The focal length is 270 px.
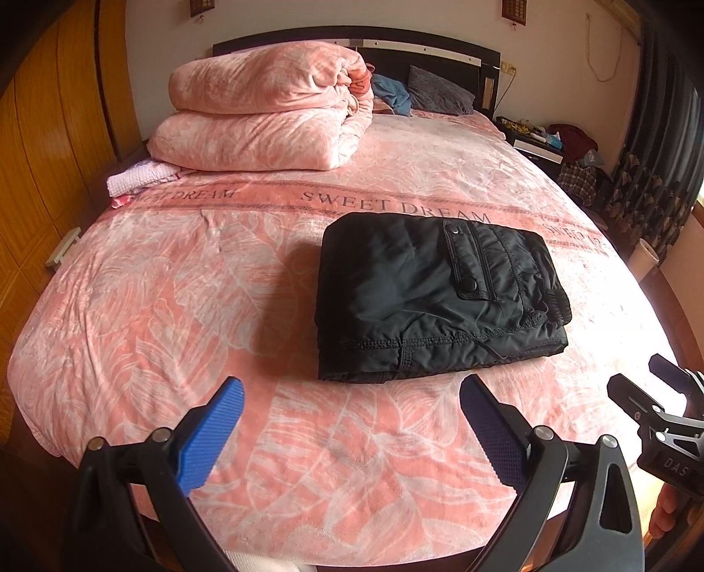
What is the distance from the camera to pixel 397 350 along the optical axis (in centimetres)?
24.1

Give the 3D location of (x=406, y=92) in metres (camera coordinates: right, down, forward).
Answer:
(0.310, -1.172, 1.176)

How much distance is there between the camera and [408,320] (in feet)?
0.86

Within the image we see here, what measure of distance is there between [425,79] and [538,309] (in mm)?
1628

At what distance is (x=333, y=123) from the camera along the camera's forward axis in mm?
607

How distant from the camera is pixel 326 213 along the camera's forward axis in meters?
0.50

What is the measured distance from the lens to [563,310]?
0.887 ft

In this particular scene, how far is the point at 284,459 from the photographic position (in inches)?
9.34

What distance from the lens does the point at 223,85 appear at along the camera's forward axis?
493 millimetres

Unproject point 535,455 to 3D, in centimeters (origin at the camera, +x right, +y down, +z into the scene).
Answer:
(5.5, 4.7, 5.7)

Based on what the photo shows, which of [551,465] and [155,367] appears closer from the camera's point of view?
[551,465]

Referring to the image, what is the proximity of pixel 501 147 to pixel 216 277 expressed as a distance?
1.27 m

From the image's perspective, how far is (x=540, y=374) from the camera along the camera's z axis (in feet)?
0.96

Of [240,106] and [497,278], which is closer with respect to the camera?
[497,278]

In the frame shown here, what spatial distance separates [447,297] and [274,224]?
34.3 cm

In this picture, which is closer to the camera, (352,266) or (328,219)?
(352,266)

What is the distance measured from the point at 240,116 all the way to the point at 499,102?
1.79m
